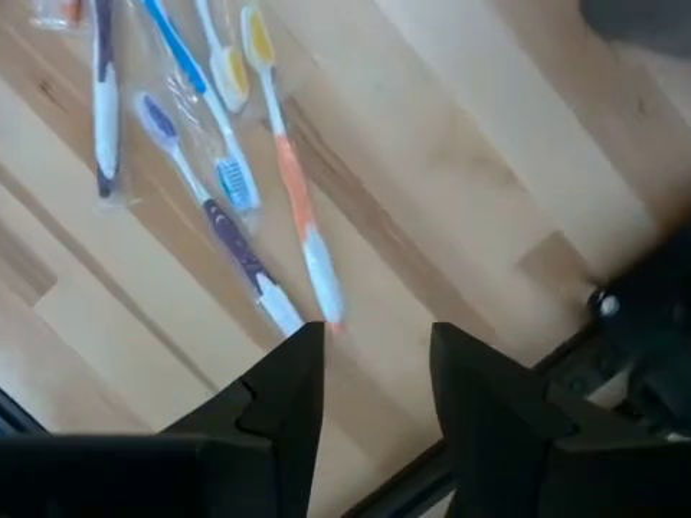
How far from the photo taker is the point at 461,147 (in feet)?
0.851

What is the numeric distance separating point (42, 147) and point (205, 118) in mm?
93

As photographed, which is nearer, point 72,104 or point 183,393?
point 72,104

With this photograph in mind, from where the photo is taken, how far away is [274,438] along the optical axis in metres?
0.058

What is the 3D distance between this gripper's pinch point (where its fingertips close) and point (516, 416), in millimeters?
47

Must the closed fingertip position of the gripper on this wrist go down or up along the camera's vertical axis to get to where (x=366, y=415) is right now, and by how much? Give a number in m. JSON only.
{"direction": "down", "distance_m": 0.077}

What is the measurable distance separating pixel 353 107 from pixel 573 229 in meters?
0.142

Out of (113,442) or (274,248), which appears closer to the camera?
(113,442)

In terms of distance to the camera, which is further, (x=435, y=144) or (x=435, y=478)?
(x=435, y=478)

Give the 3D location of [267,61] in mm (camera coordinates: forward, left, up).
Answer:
(249, 42, 106)

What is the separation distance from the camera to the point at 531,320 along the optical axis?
0.278 meters

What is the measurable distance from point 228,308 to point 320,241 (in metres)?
0.068

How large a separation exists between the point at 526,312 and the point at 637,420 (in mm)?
82

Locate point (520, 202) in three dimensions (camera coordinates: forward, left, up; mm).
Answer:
(265, -98, 32)

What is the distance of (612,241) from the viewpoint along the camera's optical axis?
27.0cm

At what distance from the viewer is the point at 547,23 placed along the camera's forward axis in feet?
0.816

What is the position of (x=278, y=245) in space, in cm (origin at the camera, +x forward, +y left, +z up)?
(26.7, 3.8, 0.8)

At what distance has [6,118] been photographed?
25.1cm

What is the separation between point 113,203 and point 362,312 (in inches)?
6.11

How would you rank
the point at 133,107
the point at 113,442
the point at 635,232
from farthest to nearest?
the point at 635,232, the point at 133,107, the point at 113,442

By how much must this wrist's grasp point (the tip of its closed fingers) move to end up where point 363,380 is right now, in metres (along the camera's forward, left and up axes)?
(0.174, -0.003, -0.054)

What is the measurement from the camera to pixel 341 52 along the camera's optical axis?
24.9cm

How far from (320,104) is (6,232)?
19.4 centimetres

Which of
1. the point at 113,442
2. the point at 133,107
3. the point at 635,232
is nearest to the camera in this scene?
the point at 113,442

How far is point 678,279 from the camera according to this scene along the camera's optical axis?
0.252m

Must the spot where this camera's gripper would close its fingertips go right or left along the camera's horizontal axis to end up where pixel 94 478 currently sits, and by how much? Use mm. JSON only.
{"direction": "left", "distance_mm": 27}

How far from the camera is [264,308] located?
0.273m
